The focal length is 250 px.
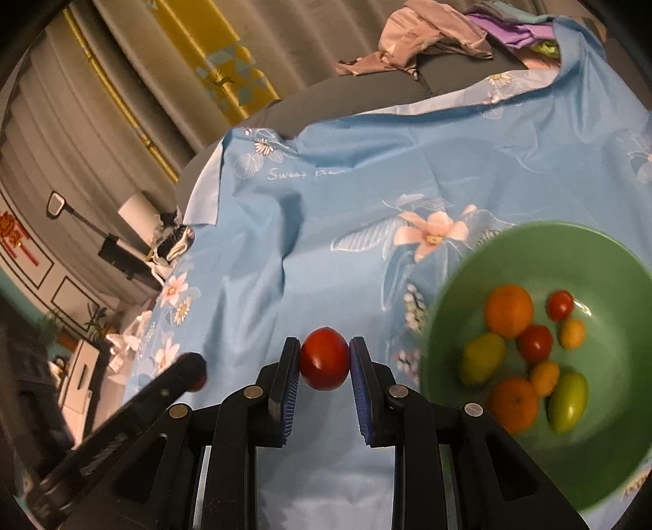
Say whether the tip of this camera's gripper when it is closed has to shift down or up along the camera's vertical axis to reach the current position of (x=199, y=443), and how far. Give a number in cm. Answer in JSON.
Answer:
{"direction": "down", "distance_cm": 1.7}

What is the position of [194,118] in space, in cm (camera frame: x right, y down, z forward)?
(-53.9, -66.7, 78.2)

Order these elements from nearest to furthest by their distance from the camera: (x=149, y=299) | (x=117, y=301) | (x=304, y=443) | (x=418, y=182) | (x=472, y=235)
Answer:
(x=304, y=443) < (x=472, y=235) < (x=418, y=182) < (x=149, y=299) < (x=117, y=301)

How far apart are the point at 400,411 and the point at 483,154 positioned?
0.439 meters

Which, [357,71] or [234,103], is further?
[234,103]

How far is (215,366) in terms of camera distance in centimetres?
30.4

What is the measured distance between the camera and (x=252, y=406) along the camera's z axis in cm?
7.2

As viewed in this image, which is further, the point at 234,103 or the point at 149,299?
the point at 149,299

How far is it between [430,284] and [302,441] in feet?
0.607

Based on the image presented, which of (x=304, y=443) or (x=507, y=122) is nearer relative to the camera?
(x=304, y=443)

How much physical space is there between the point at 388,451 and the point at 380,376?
0.117m

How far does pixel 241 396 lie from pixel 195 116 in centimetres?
112.7

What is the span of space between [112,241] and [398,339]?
150.0 cm

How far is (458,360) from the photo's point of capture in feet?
0.549

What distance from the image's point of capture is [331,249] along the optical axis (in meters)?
0.315

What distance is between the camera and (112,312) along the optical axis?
6.112 feet

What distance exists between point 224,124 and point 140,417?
3.696ft

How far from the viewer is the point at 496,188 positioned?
0.260 metres

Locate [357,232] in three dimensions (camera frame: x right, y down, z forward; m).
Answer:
(0.041, -0.059, 0.308)

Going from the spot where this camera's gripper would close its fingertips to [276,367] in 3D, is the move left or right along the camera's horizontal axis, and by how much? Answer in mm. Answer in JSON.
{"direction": "left", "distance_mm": 21}

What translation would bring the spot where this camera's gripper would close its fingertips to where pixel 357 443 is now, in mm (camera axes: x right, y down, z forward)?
(25, 96, 43)

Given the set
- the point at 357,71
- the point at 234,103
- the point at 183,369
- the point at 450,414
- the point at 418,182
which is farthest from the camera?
the point at 234,103

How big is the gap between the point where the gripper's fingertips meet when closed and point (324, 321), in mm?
155

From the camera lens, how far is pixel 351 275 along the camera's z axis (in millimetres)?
301

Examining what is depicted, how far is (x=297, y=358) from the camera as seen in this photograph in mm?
110

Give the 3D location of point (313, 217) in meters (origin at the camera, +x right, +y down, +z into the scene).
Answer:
(-0.020, -0.109, 0.429)

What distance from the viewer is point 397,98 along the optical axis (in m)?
0.414
